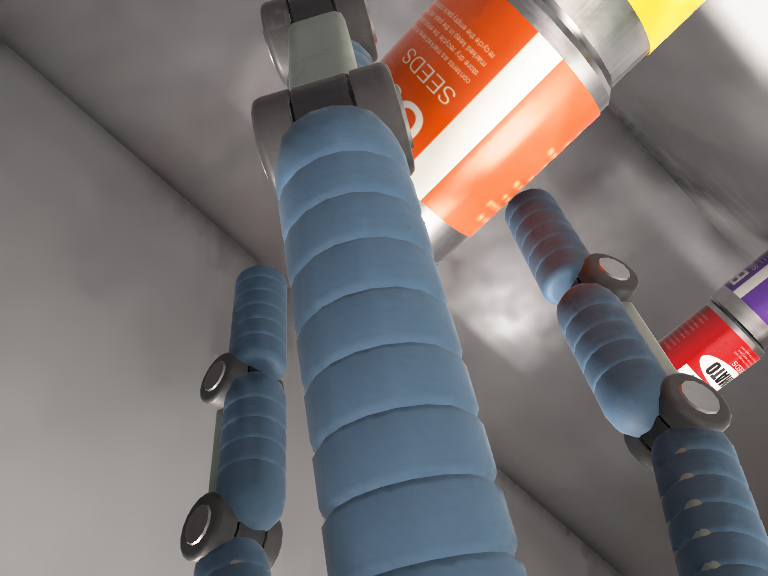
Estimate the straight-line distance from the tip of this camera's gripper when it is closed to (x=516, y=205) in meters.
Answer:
0.043

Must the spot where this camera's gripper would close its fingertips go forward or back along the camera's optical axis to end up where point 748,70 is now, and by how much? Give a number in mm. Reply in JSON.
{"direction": "forward", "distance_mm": 79}

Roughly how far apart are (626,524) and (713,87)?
1.990 ft

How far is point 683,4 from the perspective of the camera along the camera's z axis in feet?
0.458

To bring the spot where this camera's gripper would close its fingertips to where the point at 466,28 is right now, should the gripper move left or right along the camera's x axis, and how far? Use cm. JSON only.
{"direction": "right", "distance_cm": 2.0}

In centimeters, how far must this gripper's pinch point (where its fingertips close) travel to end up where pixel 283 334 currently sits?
4.6

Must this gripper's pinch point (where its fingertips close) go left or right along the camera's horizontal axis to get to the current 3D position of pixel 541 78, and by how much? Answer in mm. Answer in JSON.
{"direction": "right", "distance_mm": 36}

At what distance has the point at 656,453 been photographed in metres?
0.130

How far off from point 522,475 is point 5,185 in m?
0.592

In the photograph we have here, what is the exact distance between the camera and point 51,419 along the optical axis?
329 millimetres

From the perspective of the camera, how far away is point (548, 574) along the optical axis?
634mm

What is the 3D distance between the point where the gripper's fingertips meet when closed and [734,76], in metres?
0.190

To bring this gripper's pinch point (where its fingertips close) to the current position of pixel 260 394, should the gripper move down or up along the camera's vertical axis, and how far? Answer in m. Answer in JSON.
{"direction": "down", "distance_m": 0.050}

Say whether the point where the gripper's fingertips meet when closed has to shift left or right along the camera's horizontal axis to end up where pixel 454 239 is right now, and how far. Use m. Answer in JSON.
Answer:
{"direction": "right", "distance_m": 0.020}

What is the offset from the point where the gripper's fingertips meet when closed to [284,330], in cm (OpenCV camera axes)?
(-2.7, 3.6, 0.8)

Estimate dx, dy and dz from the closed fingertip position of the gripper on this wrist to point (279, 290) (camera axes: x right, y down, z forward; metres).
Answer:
(-0.030, 0.025, 0.017)

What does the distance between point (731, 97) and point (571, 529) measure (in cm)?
60.8

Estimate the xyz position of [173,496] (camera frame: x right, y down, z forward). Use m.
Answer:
(-0.116, 0.115, 0.353)

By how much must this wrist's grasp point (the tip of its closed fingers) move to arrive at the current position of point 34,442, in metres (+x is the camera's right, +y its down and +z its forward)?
(-0.169, 0.100, 0.138)

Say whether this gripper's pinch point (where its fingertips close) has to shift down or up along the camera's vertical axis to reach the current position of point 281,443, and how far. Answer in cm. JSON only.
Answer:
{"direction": "down", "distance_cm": 6.1}
